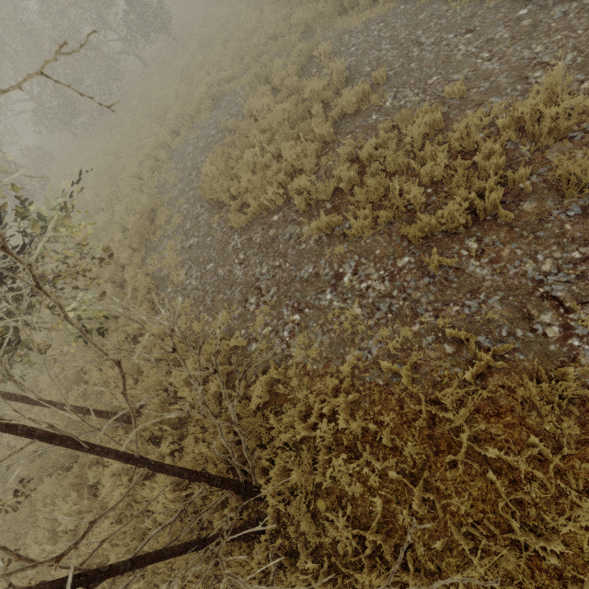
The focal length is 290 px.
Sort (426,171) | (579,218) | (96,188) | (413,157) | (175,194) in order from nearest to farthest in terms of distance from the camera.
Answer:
(579,218)
(426,171)
(413,157)
(175,194)
(96,188)

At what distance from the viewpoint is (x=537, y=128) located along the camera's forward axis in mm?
4805

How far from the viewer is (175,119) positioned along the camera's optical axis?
46.9ft

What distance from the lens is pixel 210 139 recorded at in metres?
11.8

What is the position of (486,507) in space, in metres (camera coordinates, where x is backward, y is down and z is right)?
(-3.29, 2.38, 2.15)

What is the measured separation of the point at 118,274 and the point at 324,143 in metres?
7.71

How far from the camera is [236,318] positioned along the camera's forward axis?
653 centimetres

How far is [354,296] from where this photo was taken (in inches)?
210

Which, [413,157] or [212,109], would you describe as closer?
[413,157]

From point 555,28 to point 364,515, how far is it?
9.46m

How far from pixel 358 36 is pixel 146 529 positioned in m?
14.2

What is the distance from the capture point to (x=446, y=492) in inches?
138

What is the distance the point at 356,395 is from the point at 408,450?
3.15 ft

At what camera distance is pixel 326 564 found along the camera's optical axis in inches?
146

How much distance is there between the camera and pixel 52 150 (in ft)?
87.6

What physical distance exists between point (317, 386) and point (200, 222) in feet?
21.8

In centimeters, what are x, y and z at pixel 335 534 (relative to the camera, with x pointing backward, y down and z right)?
(-357, 291, 50)

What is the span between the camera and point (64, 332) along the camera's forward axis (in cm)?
959

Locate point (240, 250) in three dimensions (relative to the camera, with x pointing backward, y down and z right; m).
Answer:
(-7.56, -1.12, -1.38)

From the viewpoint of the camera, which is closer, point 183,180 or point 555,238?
point 555,238

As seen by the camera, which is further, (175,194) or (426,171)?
(175,194)

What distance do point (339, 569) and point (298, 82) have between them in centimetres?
1191

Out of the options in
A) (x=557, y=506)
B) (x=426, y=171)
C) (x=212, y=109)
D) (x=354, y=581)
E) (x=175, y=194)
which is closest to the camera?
(x=557, y=506)
